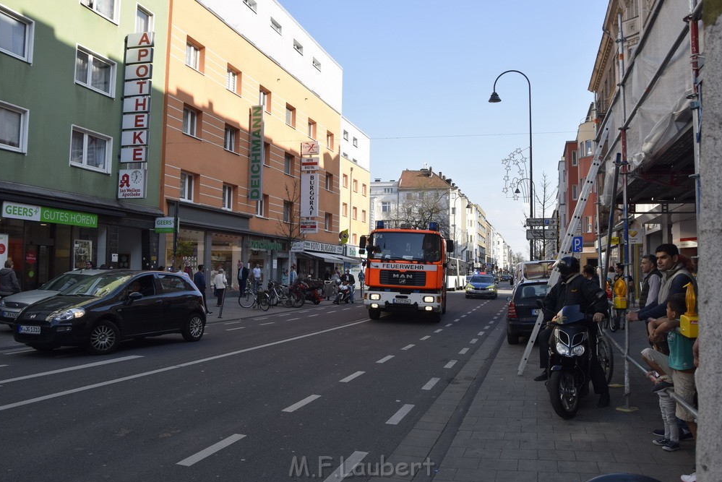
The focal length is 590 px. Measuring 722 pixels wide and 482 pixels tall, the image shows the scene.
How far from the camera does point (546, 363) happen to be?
24.8 ft

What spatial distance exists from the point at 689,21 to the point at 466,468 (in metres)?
5.16

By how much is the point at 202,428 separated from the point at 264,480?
5.46ft

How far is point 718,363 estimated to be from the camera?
2.09 metres

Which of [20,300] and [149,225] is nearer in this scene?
[20,300]

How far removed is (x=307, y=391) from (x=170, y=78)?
2083cm

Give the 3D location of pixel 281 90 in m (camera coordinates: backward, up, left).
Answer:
(-35.66, 9.08, 4.80)

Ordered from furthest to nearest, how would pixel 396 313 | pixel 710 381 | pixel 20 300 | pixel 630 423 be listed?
pixel 396 313 > pixel 20 300 > pixel 630 423 > pixel 710 381

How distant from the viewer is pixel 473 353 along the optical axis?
1212 centimetres

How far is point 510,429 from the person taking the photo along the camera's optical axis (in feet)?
19.6

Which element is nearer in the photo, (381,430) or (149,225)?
(381,430)

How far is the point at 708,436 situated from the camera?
2.12 metres

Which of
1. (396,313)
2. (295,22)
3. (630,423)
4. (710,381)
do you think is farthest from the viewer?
(295,22)

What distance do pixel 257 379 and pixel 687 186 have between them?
7.79 meters

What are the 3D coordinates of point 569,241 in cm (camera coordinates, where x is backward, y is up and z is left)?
(-880, -1, -312)

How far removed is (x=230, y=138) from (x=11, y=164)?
13.9 m

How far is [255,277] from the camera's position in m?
28.7

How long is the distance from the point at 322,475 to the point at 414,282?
45.7 ft

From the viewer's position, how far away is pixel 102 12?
2155 cm

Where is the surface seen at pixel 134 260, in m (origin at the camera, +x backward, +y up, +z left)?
(-23.57, -0.78, 9.06)

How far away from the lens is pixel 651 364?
18.0ft

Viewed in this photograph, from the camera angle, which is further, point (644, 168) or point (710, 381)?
point (644, 168)

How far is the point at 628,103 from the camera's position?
34.2 feet
